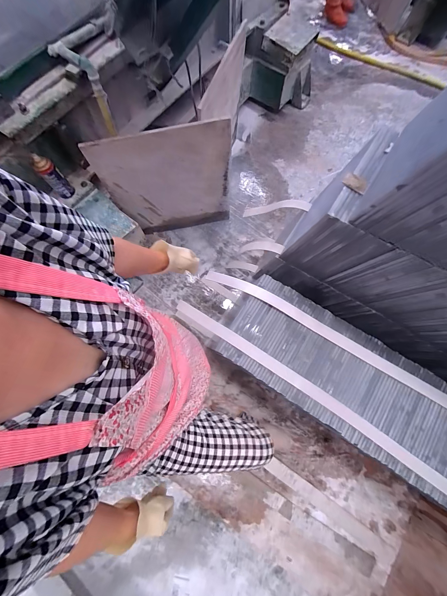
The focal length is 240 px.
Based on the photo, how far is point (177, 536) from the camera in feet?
4.178

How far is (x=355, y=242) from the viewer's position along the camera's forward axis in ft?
1.899

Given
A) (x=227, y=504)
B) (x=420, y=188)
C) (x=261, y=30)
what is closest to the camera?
(x=420, y=188)

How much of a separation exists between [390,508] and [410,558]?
6.10 inches

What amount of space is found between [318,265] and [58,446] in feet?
2.433

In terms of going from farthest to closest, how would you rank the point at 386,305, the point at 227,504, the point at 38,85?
the point at 227,504 → the point at 38,85 → the point at 386,305

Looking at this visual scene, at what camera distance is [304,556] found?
3.188 feet

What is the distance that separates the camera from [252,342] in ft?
2.587

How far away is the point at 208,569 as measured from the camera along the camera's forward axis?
4.076 feet

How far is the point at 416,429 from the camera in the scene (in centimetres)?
71.4

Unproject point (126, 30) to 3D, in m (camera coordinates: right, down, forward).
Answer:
(-0.308, -0.850, 0.764)

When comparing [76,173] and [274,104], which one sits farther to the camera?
[274,104]

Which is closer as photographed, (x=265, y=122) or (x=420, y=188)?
(x=420, y=188)

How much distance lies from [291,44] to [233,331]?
55.63 inches

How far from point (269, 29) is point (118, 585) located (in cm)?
281.9

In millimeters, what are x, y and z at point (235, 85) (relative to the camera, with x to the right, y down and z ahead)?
(56, -973, 1100)

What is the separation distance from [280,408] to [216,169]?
1.077m

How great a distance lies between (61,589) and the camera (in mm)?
1103

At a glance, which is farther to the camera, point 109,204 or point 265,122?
point 265,122

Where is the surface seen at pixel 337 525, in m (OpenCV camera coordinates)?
(0.468, 0.938, 0.991)

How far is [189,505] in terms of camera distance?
1254 mm

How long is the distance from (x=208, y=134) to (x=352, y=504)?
5.189ft

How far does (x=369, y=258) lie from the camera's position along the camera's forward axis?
23.57 inches
